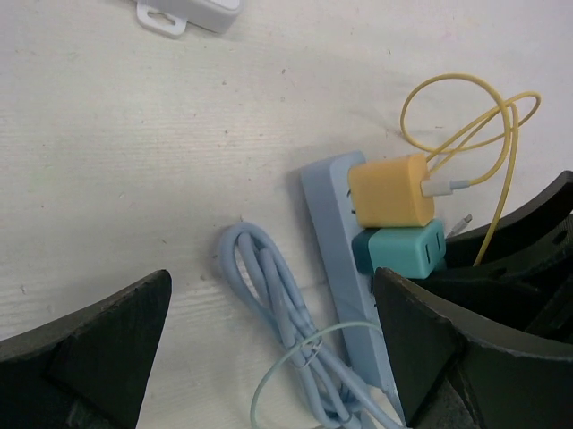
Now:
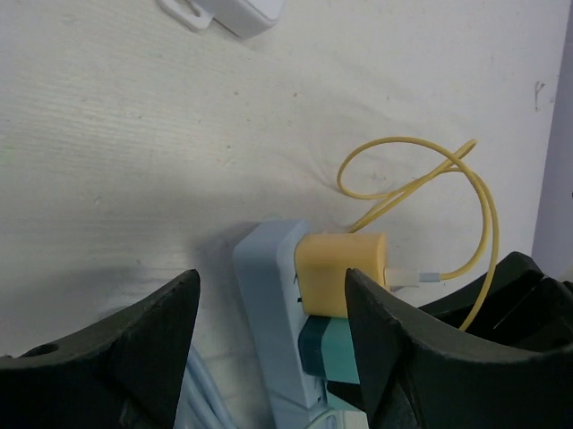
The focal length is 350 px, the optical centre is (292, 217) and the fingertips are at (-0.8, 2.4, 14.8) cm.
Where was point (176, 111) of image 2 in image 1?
[173, 110]
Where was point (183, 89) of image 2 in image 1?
[175, 91]
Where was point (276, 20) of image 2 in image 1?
[238, 8]
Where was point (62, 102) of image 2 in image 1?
[79, 122]
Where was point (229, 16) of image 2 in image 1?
[198, 17]
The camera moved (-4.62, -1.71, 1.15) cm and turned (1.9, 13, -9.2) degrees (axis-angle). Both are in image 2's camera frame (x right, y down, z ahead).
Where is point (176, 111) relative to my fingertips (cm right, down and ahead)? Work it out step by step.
In image 1: (173, 110)
Lens distortion: small
Corrected for the turn = (173, 110) rotated by (-1.9, -13, 9.2) degrees = (98, 86)
Parallax in x = 98 − 176 = -78 px
Pixels from centre = 98 − 292 = -194 px
Depth = (focal length × move right − pixels from centre × move ahead) ÷ parallax = (350 × (-4.62) − (-194) × 1.15) ÷ (-78) = (-1617 − (-223.1)) ÷ (-78) = -1393.9 ÷ (-78) = 17.9 cm
Right of the camera = (x − centre x) × depth ÷ focal length = (176 − 292) × 17.9 ÷ 350 = -5.9 cm
Down from the camera = (y − centre y) × depth ÷ focal length = (111 − 217) × 17.9 ÷ 350 = -5.4 cm
Offset = (right, down, depth) − fingertips = (-5.9, -5.4, 17.9) − (-0.8, 2.4, 14.8) = (-5.1, -7.8, 3.1) cm
If I closed now, would that point be between the fingertips? no
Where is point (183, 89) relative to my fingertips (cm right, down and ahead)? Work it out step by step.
In image 1: (175, 91)
Lens distortion: small
Corrected for the turn = (175, 91) rotated by (-1.9, -13, 9.2) degrees = (104, 67)
Parallax in x = 104 − 183 = -79 px
Pixels from centre = 104 − 292 = -188 px
Depth = (focal length × move right − pixels from centre × move ahead) ÷ parallax = (350 × (-4.62) − (-188) × 1.15) ÷ (-79) = (-1617 − (-216.2)) ÷ (-79) = -1400.8 ÷ (-79) = 17.7 cm
Right of the camera = (x − centre x) × depth ÷ focal length = (183 − 292) × 17.7 ÷ 350 = -5.5 cm
Down from the camera = (y − centre y) × depth ÷ focal length = (89 − 217) × 17.7 ÷ 350 = -6.5 cm
Offset = (right, down, depth) − fingertips = (-5.5, -6.5, 17.7) − (-0.8, 2.4, 14.8) = (-4.7, -8.9, 2.9) cm
If I closed now, would that point be between the fingertips? no
